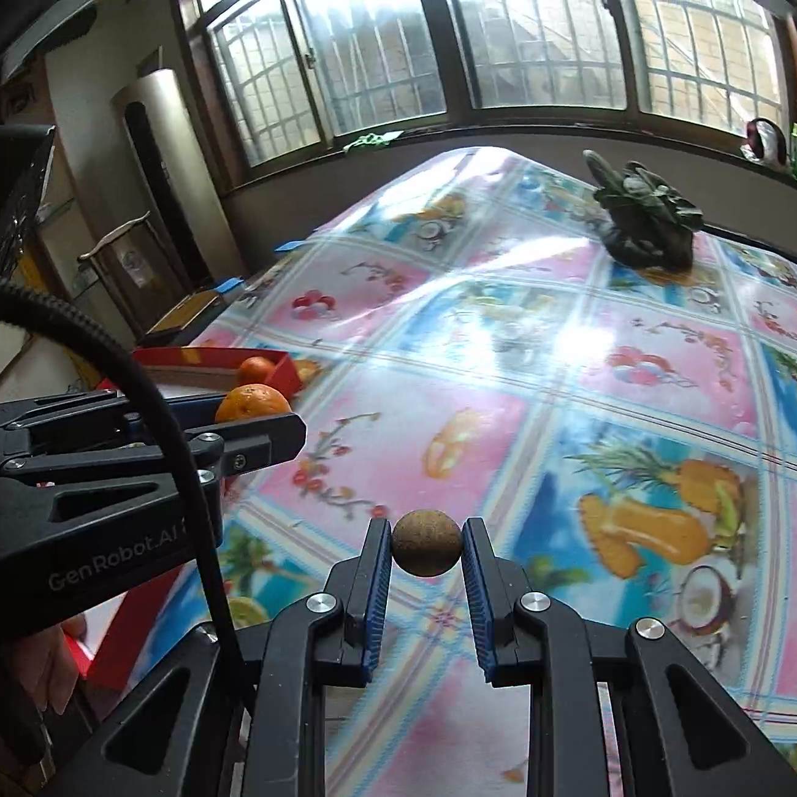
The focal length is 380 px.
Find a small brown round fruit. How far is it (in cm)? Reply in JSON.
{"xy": [428, 543], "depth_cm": 11.1}
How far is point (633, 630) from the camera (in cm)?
6.5
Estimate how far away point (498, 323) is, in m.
0.28
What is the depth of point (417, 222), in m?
0.39
